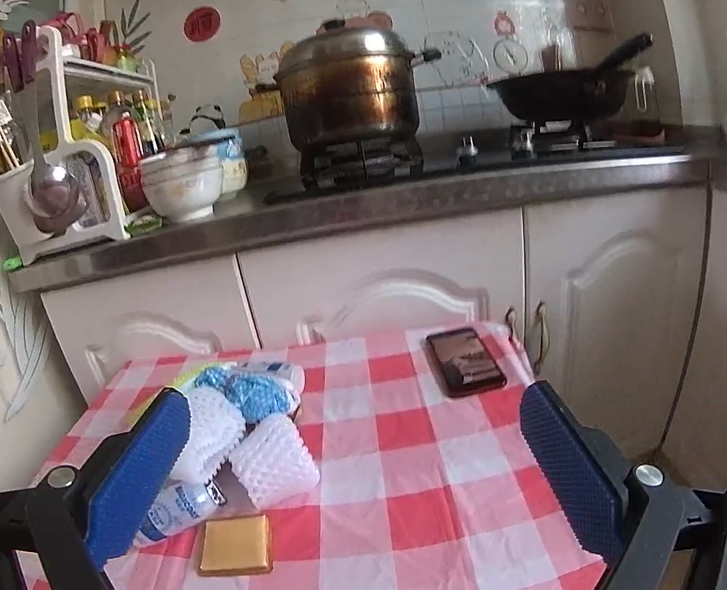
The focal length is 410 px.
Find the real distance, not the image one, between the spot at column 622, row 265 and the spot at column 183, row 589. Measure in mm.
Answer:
Around 728 millimetres.
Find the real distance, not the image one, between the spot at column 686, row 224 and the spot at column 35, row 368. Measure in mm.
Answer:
Around 1255 millimetres.
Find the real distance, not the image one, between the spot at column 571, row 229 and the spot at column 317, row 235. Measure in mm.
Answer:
Around 380 millimetres.
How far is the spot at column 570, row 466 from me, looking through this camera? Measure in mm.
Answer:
Its depth is about 84 millimetres.
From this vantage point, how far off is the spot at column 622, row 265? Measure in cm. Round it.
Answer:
The camera is 58 centimetres from the spot at column 622, row 265.
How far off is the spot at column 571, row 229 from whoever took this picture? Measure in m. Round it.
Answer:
0.56 metres, roughly.
